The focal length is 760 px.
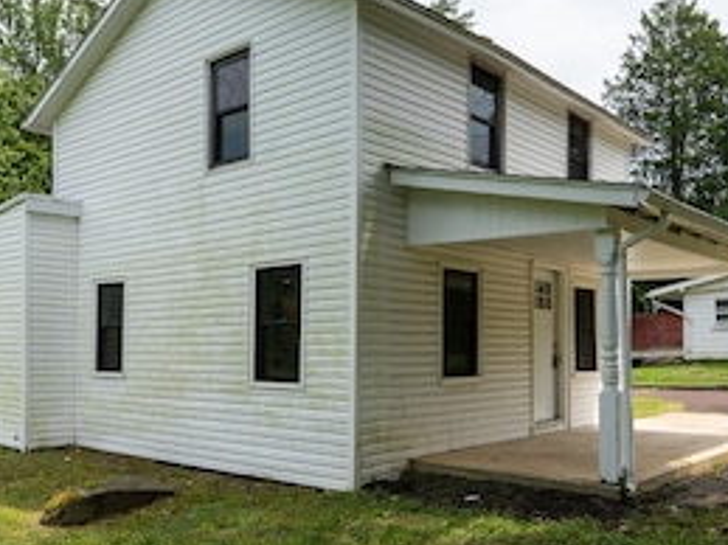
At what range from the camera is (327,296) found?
298 inches

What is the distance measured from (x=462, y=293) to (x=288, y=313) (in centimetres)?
206

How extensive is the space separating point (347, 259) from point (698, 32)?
33.2 metres

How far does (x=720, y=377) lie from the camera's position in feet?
63.2

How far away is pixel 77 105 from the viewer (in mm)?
11055

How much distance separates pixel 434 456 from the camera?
26.0ft

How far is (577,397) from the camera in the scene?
10.7m

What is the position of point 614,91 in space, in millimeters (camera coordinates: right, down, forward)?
(11839, -8526, 36959)

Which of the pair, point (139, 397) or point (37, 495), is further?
point (139, 397)

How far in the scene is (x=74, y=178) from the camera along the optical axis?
36.0 feet

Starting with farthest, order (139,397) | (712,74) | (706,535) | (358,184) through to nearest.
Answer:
(712,74), (139,397), (358,184), (706,535)

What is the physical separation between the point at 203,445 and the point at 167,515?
209 centimetres

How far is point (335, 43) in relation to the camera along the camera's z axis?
7733 millimetres

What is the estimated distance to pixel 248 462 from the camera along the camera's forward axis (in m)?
8.13

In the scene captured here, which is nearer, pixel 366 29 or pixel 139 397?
pixel 366 29

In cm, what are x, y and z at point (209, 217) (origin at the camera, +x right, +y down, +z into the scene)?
(-179, -62, 887)

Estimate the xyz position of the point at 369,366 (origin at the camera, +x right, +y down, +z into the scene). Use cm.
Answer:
(5, 93, 740)

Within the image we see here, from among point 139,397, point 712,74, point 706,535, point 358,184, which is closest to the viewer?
point 706,535

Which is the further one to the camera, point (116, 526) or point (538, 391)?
point (538, 391)

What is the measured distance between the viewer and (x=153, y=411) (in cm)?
931

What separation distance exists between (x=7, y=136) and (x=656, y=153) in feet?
91.9

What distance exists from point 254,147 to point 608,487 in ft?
16.4

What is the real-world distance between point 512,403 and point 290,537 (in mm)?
4401
